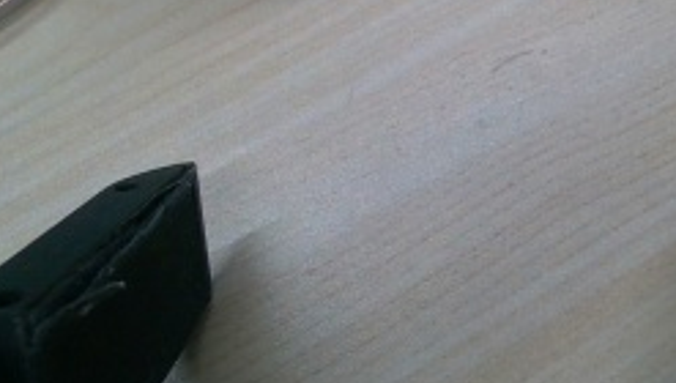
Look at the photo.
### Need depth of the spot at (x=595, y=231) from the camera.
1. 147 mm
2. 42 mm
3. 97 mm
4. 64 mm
3

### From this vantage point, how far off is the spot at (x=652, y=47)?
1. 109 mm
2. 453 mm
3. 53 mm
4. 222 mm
1

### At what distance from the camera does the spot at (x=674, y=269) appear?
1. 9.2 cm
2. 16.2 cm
1

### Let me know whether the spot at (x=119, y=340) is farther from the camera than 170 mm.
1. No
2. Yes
1

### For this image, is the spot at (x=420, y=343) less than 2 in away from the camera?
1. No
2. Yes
1

